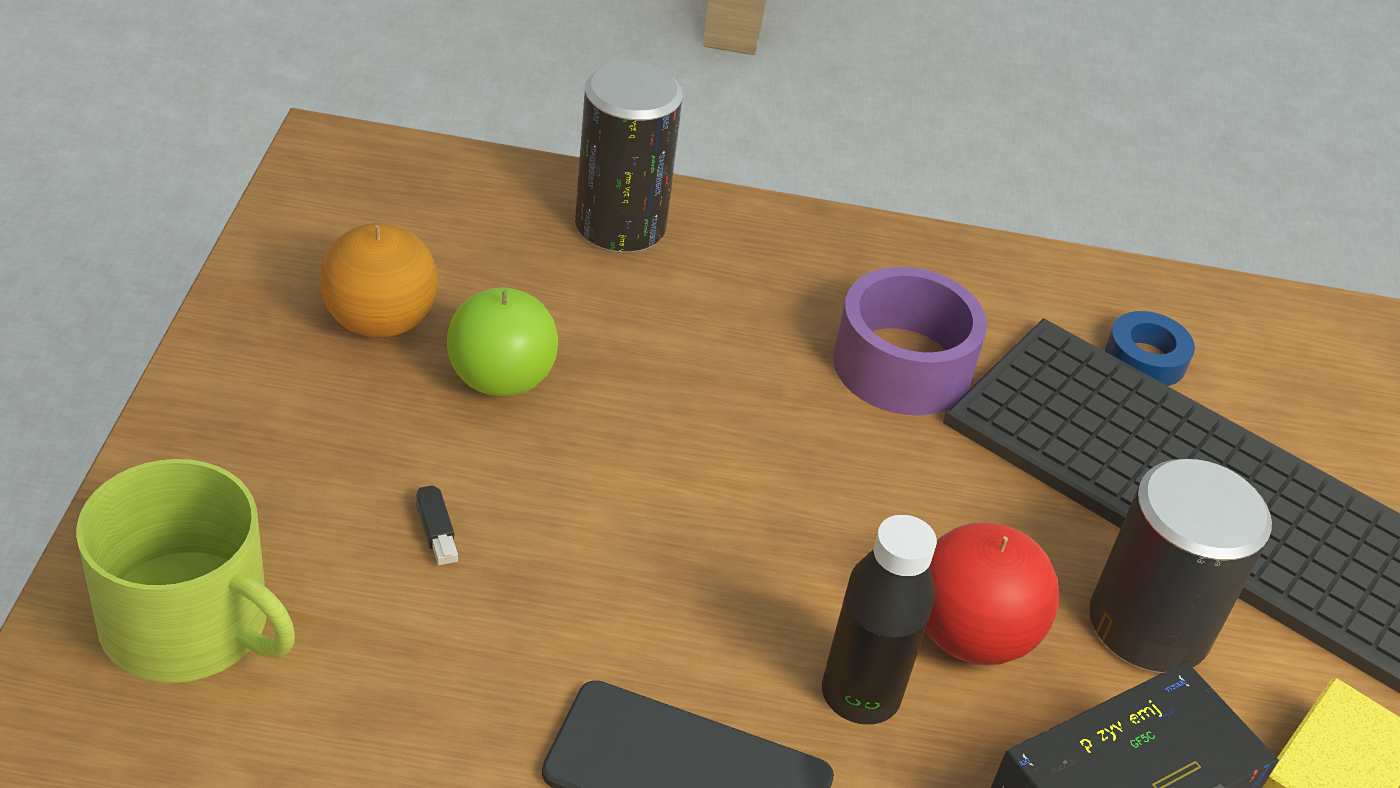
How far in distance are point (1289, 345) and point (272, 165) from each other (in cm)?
74.4

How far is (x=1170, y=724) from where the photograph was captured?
0.86m

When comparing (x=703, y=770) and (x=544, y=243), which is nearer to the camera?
(x=703, y=770)

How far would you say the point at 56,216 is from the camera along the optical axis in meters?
2.28

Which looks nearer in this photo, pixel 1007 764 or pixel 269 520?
pixel 1007 764

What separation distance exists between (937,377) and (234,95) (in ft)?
5.63

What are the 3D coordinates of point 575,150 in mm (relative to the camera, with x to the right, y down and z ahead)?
(-185, -362, 2519)

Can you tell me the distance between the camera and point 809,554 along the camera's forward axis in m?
1.02

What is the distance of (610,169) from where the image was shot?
1150 mm

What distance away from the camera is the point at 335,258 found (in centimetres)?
107.5

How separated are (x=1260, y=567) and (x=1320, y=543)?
0.05 meters

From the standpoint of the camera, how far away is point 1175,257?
98.15 inches

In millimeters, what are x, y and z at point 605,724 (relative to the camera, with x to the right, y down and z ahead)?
(-51, 177, 906)

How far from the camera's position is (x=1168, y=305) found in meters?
1.23

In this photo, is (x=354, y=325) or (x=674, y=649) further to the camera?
(x=354, y=325)

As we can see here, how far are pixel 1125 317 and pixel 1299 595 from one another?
249 millimetres

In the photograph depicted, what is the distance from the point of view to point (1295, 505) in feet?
3.51

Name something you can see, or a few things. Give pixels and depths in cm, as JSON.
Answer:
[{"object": "plug", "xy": [436, 524], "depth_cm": 98.9}]
